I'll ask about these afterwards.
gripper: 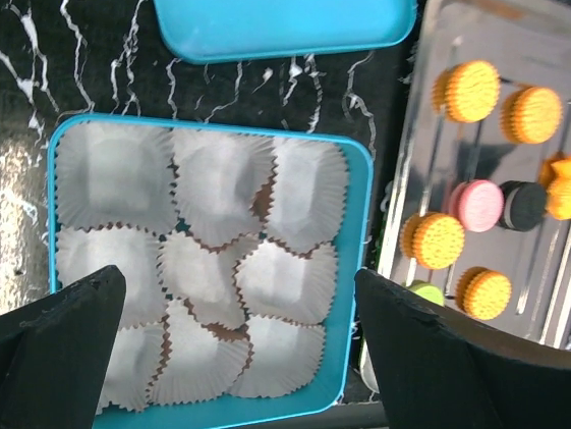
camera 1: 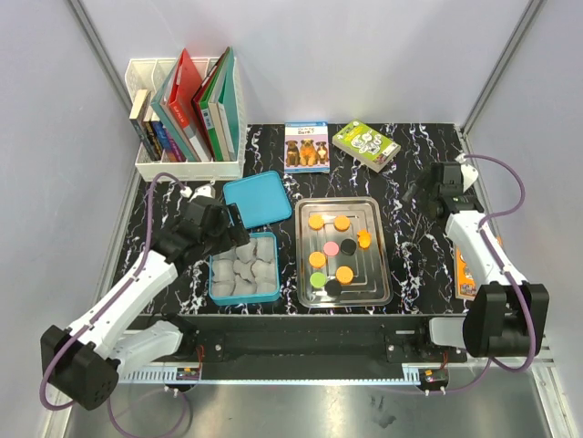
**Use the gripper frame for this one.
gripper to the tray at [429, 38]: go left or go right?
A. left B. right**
B.

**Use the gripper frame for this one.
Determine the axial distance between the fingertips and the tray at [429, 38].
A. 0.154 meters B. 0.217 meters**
B.

